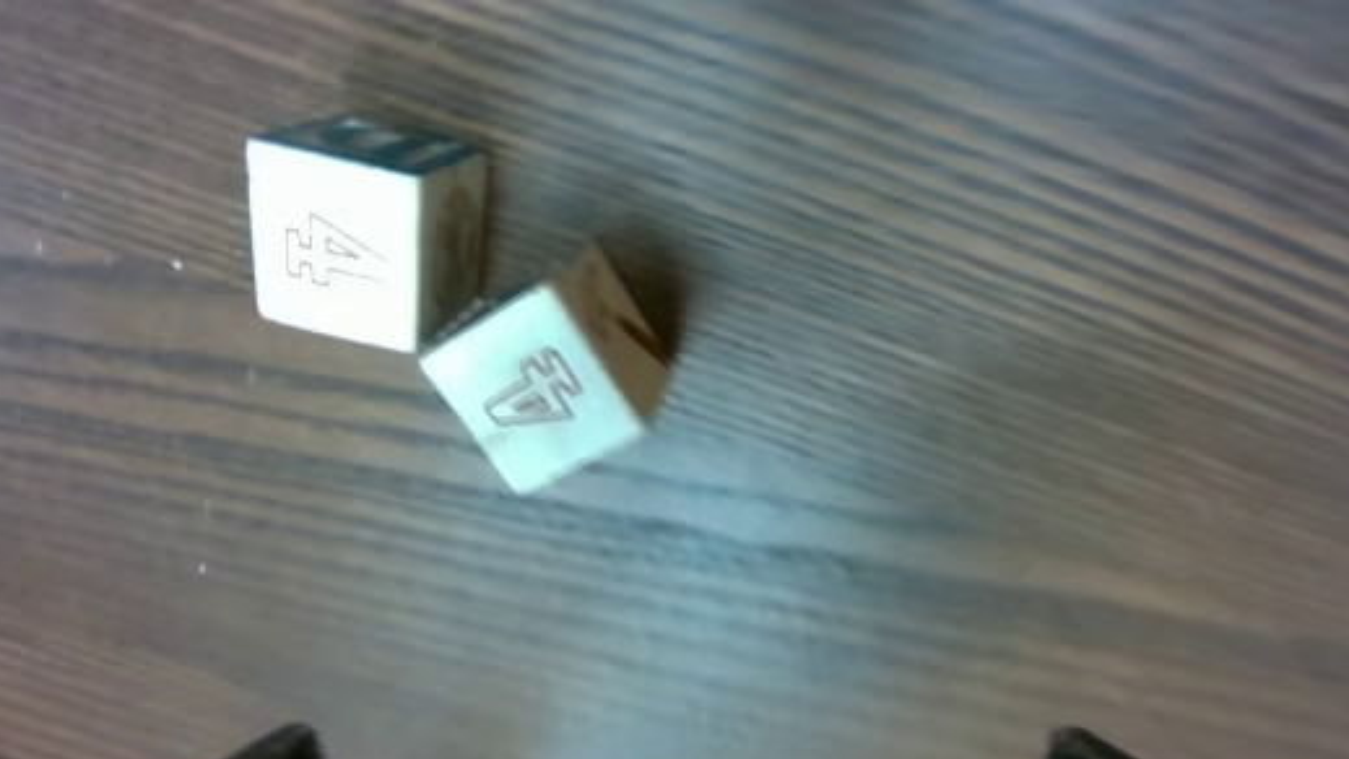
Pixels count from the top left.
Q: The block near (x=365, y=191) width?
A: 3.8 centimetres
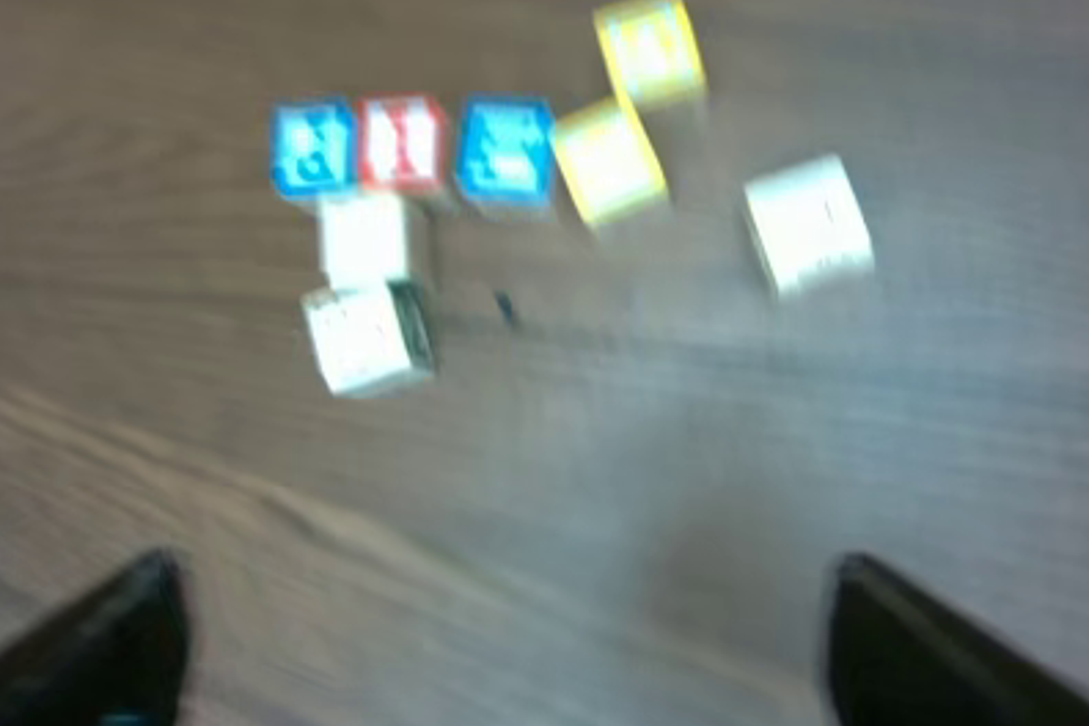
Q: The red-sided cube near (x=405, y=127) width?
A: 3.0 centimetres
